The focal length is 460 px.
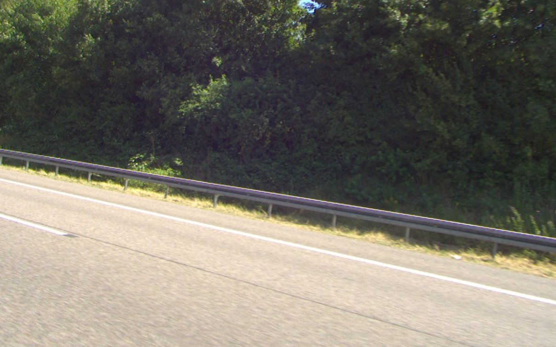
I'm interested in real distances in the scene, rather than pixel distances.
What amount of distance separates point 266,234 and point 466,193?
315 inches

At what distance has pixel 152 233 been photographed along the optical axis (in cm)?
846

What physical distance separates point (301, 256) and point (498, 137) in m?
10.4

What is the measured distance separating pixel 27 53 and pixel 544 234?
26446 mm

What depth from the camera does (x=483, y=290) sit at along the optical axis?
7876 mm

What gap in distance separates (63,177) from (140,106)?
6.52 meters

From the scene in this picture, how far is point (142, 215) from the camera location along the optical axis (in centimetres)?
1074

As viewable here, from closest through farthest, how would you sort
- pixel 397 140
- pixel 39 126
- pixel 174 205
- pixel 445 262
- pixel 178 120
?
1. pixel 445 262
2. pixel 174 205
3. pixel 397 140
4. pixel 178 120
5. pixel 39 126

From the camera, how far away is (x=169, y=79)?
20.6m

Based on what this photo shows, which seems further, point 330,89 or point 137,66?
point 137,66

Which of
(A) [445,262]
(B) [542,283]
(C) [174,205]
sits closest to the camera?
(B) [542,283]

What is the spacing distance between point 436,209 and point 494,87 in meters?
4.18

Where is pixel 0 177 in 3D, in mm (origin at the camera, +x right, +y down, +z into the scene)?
(-9588, 143, 14737)

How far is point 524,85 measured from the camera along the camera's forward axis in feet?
50.6

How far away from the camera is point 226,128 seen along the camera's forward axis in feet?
64.6

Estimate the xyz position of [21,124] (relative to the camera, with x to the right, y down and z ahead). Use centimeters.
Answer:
(-1571, -290, 2625)

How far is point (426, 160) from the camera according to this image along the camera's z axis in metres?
15.7

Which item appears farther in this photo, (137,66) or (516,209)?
(137,66)

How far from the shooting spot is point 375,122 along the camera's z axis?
1719cm

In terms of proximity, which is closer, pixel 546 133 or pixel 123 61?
pixel 546 133

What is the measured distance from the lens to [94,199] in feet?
40.9

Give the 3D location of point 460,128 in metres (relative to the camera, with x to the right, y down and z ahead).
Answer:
(5.81, -1.42, 15.49)

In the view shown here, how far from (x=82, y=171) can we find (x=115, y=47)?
650 cm
